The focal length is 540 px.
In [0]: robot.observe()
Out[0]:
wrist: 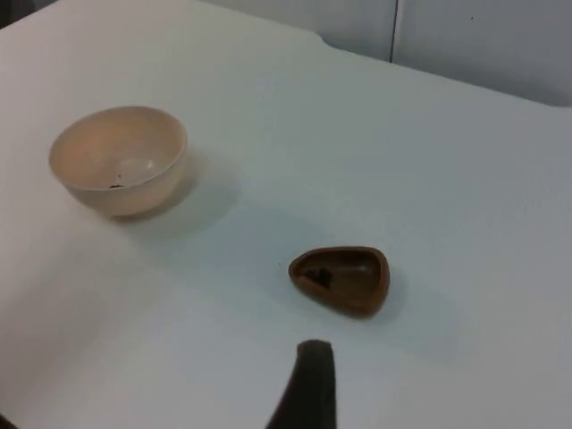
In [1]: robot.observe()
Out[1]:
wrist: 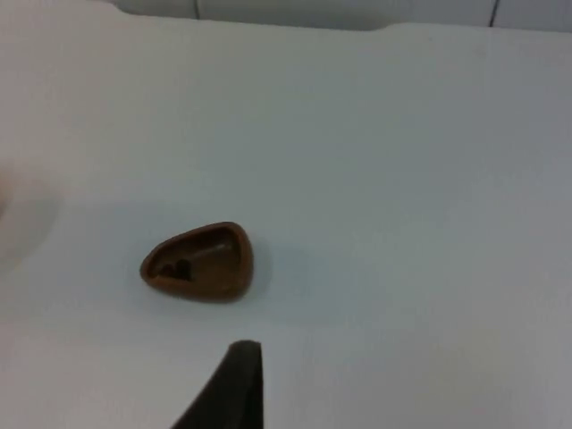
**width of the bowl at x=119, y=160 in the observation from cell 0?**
14.0 cm

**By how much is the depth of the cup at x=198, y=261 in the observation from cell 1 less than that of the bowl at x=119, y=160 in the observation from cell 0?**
18.1 cm

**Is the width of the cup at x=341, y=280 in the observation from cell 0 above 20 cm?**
nope

